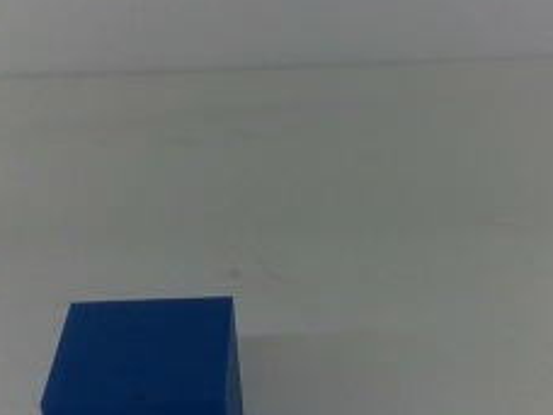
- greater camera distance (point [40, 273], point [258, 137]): point [258, 137]
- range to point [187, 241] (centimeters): 46.8
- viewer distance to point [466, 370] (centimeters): 38.2
